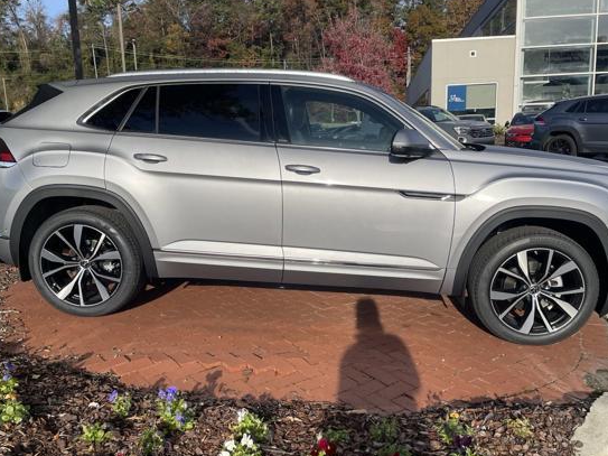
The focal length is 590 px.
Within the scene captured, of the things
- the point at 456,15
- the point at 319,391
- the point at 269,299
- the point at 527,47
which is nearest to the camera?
the point at 319,391

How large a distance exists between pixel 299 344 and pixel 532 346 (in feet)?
5.43

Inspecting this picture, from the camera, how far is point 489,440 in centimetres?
279

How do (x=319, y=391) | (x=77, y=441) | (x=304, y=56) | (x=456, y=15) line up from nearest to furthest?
(x=77, y=441) → (x=319, y=391) → (x=304, y=56) → (x=456, y=15)

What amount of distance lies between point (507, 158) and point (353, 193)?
3.66 feet

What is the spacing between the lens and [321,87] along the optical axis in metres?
4.18

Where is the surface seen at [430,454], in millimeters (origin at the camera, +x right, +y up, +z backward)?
(579, -1036, -2669)

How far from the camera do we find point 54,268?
4.32 m

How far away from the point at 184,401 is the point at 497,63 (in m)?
29.3

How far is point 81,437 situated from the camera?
260 cm

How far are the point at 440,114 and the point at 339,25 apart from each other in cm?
2521

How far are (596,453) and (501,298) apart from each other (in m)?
1.39

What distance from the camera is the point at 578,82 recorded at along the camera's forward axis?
26.3 metres

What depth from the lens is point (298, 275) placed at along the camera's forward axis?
161 inches

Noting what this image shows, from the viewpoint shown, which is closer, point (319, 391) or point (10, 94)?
point (319, 391)

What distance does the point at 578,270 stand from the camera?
3940mm

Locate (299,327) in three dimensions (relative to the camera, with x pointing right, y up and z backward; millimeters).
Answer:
(-33, -731, -4298)

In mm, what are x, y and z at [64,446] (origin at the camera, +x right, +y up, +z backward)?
(-1044, -952, -2558)

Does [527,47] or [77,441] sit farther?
[527,47]

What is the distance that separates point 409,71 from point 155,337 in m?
52.6

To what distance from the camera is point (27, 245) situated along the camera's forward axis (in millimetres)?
4368

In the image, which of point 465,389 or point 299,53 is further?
point 299,53

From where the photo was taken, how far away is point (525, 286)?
4021mm
